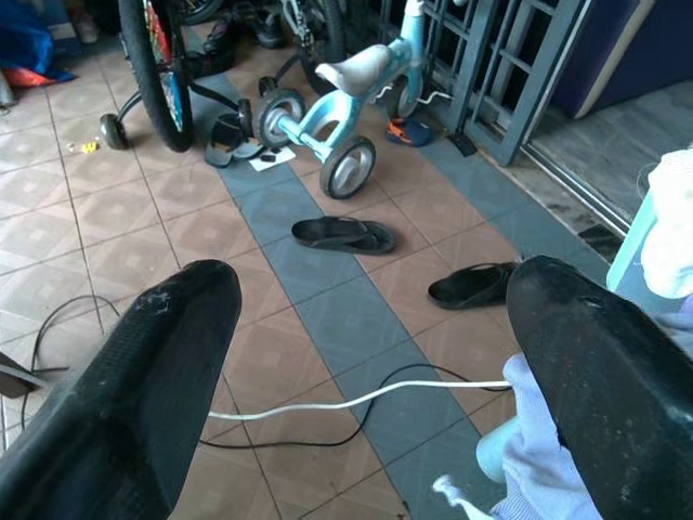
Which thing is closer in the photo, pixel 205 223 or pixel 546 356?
pixel 546 356

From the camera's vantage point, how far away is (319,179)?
45.33 inches

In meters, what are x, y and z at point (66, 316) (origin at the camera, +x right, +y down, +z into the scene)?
(-0.640, 0.128, 0.986)

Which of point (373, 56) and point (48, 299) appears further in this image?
point (373, 56)

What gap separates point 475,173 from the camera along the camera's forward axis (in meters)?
1.303

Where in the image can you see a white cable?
(356, 401)

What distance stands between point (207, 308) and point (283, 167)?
49.30 inches

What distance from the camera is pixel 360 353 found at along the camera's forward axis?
965 mm

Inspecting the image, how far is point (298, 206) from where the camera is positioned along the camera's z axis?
120.5cm

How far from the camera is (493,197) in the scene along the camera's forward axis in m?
1.249

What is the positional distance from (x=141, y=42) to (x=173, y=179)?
1.203ft

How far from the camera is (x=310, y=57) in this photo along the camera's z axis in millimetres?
1416

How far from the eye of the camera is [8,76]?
140.7cm

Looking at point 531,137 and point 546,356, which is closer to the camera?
point 546,356

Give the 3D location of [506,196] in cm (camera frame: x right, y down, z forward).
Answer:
(43.8, -17.9, 125.4)

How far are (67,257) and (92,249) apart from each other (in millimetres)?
58

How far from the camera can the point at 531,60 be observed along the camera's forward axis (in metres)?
1.152

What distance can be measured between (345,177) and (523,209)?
0.502 metres
